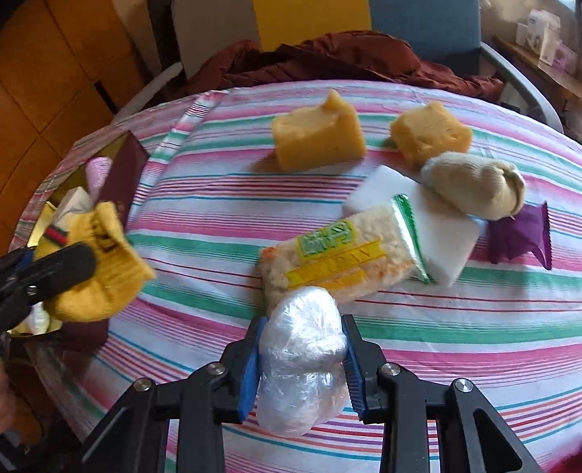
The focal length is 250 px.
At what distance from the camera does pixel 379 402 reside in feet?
0.198

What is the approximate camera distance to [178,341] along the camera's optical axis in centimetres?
15.8

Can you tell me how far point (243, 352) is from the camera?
0.085 metres

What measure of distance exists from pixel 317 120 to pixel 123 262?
6.93 inches

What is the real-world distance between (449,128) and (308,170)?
0.458ft

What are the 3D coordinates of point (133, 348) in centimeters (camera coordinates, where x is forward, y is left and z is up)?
(16.0, 13.2, -8.9)

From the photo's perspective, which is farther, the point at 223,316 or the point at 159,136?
the point at 159,136

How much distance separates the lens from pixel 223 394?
0.066 m

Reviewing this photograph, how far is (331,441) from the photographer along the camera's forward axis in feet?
0.348

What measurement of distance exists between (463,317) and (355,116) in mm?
168

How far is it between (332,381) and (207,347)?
3.98 inches

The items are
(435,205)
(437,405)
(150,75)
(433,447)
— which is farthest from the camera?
(150,75)

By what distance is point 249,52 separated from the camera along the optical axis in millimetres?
449

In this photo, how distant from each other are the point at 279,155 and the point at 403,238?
0.121m

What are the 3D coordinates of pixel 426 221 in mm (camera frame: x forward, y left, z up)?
(153, -92, 11)

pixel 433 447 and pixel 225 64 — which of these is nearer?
pixel 433 447

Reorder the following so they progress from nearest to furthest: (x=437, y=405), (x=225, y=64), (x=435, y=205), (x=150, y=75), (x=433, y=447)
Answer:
(x=437, y=405) → (x=433, y=447) → (x=435, y=205) → (x=225, y=64) → (x=150, y=75)

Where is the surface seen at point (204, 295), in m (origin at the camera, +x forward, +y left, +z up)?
(0.175, 0.065, -0.043)

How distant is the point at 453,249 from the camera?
13.8 centimetres

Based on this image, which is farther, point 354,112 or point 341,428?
point 354,112

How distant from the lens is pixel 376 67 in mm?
348

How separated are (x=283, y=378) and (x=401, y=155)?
214mm

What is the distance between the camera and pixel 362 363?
3.02 inches
